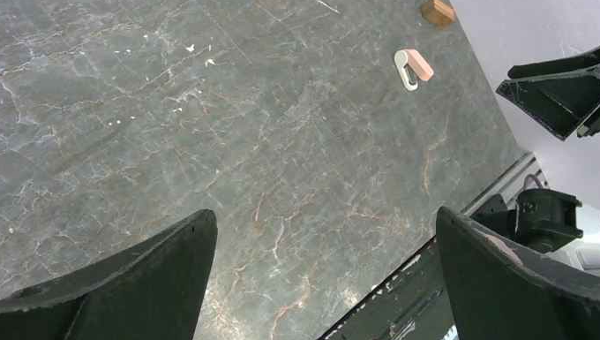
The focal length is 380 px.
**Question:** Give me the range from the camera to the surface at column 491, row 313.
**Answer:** ~9.4 centimeters

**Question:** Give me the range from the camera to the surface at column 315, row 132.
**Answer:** ~49.3 centimeters

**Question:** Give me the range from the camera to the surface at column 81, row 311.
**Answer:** ~7.0 centimeters

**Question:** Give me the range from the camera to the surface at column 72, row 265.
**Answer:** ~32.4 centimeters

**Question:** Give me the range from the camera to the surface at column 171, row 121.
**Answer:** ~39.8 centimeters

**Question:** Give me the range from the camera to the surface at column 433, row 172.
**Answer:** ~59.9 centimeters

